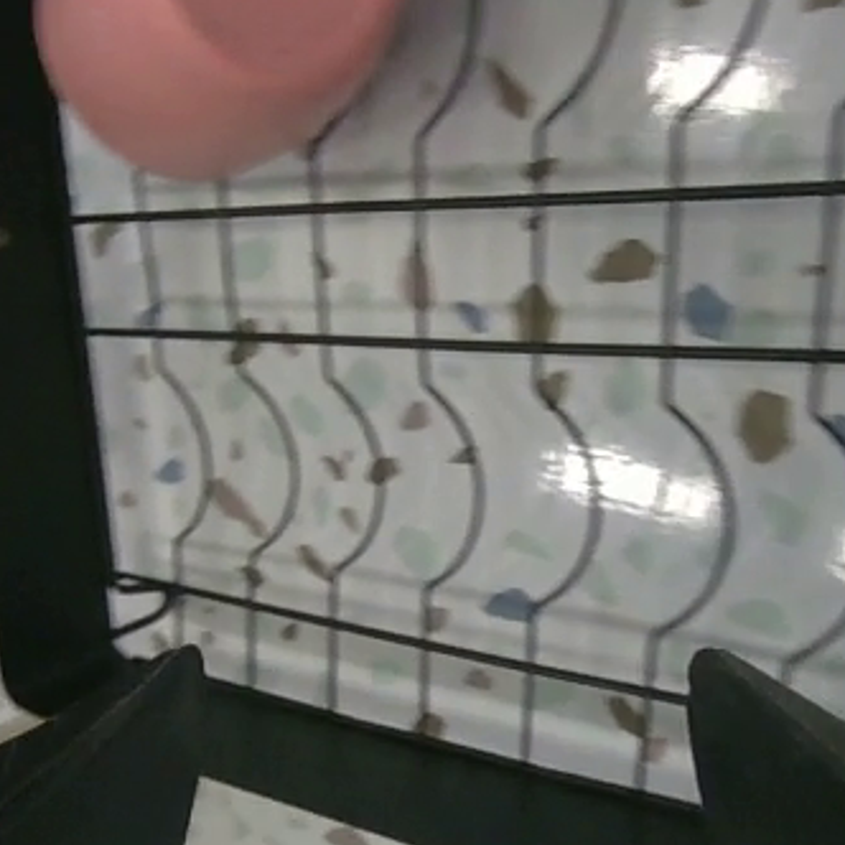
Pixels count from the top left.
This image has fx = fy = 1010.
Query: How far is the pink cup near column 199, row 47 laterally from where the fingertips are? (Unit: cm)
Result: 5.6 cm left, approximately.
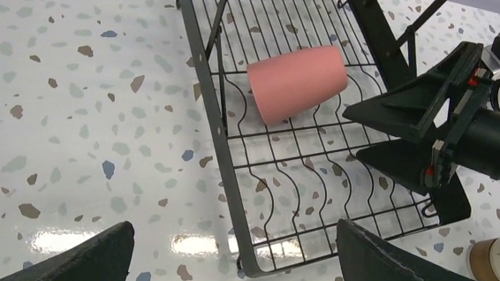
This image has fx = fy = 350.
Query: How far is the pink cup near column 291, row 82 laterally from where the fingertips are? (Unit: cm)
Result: 5.1 cm right, approximately.
